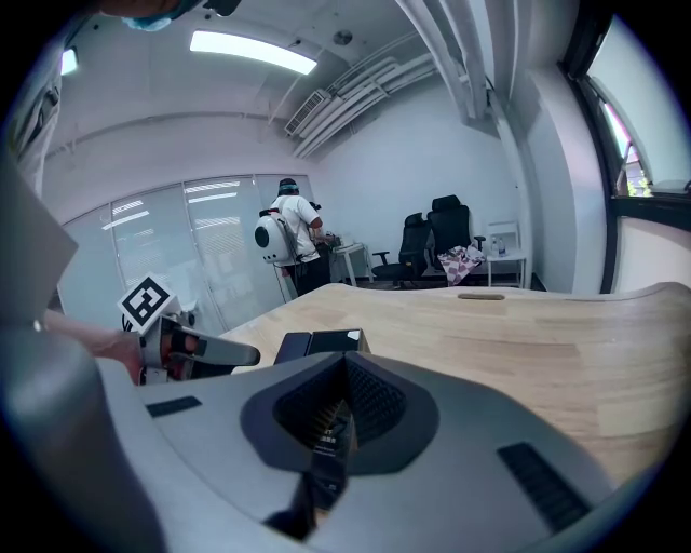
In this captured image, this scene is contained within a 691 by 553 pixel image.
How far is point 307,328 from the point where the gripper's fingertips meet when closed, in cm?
36.4

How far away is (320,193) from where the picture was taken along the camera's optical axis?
3.135 m

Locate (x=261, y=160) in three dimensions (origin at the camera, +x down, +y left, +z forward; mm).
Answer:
(-2001, 1472, 2373)

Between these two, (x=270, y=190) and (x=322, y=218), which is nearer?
(x=270, y=190)

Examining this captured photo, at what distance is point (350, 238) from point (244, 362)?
9.600 feet

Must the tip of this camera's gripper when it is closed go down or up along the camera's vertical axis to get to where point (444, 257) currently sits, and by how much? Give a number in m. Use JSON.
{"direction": "up", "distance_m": 0.231}

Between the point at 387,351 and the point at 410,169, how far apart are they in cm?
243.1

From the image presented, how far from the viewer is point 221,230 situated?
2.060 m

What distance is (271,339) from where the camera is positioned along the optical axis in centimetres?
42.9

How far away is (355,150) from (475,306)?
2.973m

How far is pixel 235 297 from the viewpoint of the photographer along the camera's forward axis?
7.232ft

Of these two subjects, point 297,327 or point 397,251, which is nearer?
point 297,327

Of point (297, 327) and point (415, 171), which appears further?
point (415, 171)

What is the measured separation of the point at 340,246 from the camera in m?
2.791

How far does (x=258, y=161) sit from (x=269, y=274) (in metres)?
2.014

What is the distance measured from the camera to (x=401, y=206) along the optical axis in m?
2.206

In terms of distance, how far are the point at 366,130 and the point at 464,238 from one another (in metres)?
2.219

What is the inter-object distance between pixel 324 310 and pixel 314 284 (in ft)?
3.471

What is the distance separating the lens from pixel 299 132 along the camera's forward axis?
86.47 inches

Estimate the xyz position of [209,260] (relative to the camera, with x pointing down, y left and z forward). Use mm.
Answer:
(-181, 1943, 1960)

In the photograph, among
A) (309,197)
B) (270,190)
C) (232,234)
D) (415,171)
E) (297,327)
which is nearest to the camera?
(297,327)

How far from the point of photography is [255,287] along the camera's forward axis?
2.412m

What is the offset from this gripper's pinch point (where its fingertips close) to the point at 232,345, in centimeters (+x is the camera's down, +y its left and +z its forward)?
(3.2, 12.6, 5.6)

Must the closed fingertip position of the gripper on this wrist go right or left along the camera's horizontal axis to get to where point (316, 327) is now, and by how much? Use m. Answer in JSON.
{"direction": "left", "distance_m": 0.071}

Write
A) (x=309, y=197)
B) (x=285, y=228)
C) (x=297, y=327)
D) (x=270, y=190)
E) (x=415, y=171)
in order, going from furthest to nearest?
(x=309, y=197) → (x=270, y=190) → (x=415, y=171) → (x=285, y=228) → (x=297, y=327)

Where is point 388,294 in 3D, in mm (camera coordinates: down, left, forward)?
(68, -140, 521)

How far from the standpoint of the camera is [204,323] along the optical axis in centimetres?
187.1
